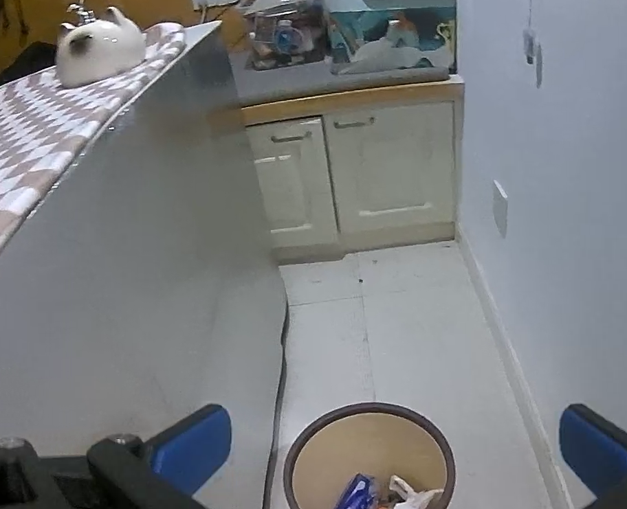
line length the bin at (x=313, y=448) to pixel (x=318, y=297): 0.684 meters.
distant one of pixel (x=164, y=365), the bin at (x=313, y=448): The bin at (x=313, y=448).
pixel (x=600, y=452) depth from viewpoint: 0.091 meters.
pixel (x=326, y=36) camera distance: 1.380 meters.
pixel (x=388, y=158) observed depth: 1.365 meters.
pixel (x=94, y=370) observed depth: 0.448 meters.
